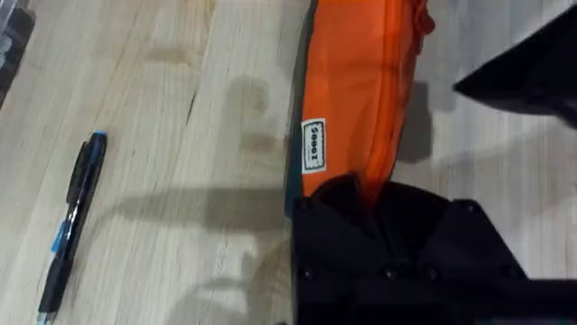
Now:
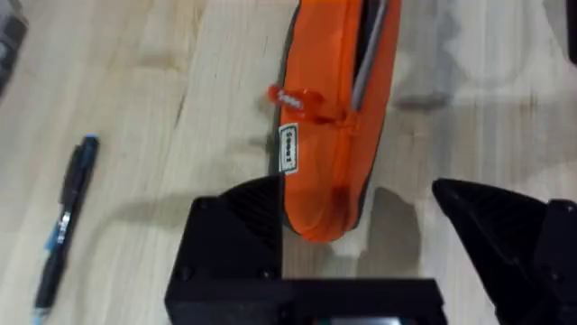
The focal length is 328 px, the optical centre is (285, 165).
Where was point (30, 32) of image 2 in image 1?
[36, 24]
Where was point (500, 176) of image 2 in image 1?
[527, 175]
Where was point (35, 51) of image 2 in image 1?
[42, 45]
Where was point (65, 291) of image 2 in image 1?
[71, 295]
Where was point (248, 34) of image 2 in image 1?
[262, 27]
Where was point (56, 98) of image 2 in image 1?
[63, 93]
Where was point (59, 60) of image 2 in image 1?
[66, 54]
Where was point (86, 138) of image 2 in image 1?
[94, 135]
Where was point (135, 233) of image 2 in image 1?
[145, 234]
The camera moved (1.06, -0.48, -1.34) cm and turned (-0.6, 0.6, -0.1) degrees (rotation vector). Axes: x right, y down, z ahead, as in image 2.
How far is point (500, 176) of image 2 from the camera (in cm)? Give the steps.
Same point in image 1: (527, 175)
Lens distortion: small
With the camera's turn undone = (527, 175) rotated by (0.6, -0.6, 0.1) degrees = (522, 172)
Parallax in x = 522 - 500 = 22 px
Pixels from centre = 522 - 285 = 237 px
Depth = (focal length × move right - pixels from centre × move ahead) / parallax = (328 × 1.06 - 237 × (-1.34)) / 22 = (347.68 - (-317.58)) / 22 = 665.26 / 22 = 30.2 cm
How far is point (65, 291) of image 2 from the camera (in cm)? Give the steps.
Same point in image 1: (71, 295)
Lens distortion: small
With the camera's turn undone = (71, 295) rotated by (0.6, -0.6, 0.1) degrees = (67, 292)
Parallax in x = 67 - 65 = 2 px, too small to triangulate
Depth ≈ 24.2 cm
